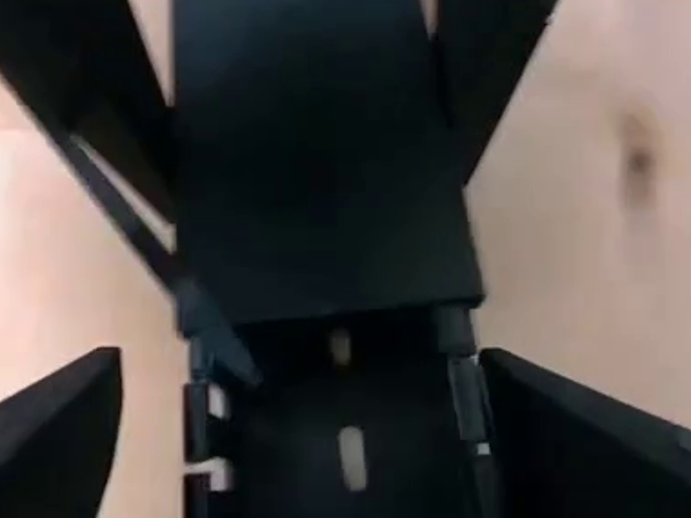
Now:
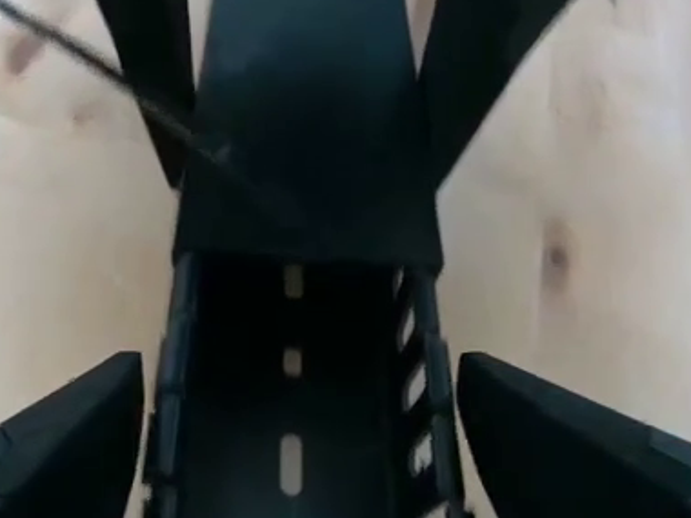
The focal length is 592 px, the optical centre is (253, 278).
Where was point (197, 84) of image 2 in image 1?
[171, 102]
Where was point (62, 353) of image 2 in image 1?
hidden
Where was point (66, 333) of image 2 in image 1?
hidden
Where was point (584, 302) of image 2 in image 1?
[676, 216]
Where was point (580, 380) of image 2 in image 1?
[676, 314]
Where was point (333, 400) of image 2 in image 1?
[387, 410]
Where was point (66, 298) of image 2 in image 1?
[110, 319]
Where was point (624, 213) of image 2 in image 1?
out of view
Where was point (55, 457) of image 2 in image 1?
on the gripper
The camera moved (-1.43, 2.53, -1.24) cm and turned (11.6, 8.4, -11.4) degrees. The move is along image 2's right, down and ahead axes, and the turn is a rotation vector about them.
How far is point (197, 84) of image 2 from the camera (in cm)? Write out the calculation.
In image 1: (171, 102)
Lens distortion: small
Without the rotation = (171, 102) rotated by (-11.6, -8.4, 11.4) degrees = (110, 202)
Disparity in y = 202 - 84 = 118 px
Pixels from centre = 202 - 278 = -76 px
Depth = (focal length * move down - pixels from centre * move ahead) / disparity = (592 * 2.53 - (-76) * (-1.24)) / 118 = (1497.76 - 94.24) / 118 = 1403.52 / 118 = 11.9 cm
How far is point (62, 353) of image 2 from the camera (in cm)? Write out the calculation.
In image 1: hidden, so can't triangulate
Depth by eye ~ 14.6 cm
